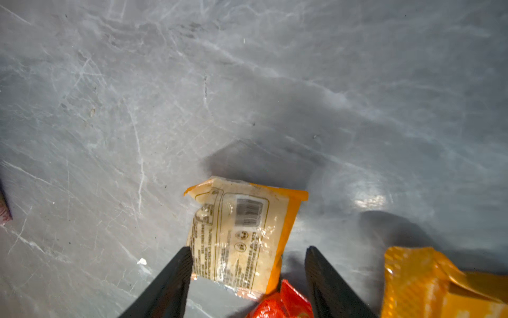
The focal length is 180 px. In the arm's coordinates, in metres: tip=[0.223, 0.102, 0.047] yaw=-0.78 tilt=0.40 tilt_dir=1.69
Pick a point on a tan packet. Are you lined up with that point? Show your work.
Tan packet: pixel (242, 220)
Going straight down, the gripper lands at: (252, 241)
Offset right in the image ≈ -0.005 m
Offset up in the image ≈ 0.012 m
Image right, in the arm's axes = (cos(yaw), sin(yaw)) = (cos(-0.78), sin(-0.78)) = (0.711, -0.703)
Image up, in the arm's axes = (-sin(yaw), cos(yaw)) = (0.703, 0.711)
Move = offset right × image right + offset up × image up = -0.005 × (0.711, -0.703) + 0.012 × (0.703, 0.711) = (0.005, 0.012) m
New position = tip + move = (0.223, 0.102) + (0.005, 0.012) = (0.228, 0.114) m
Length of the move = √(0.005² + 0.012²) = 0.013 m
Lined up (within 0.02 m)? 0.013 < 0.02, so yes
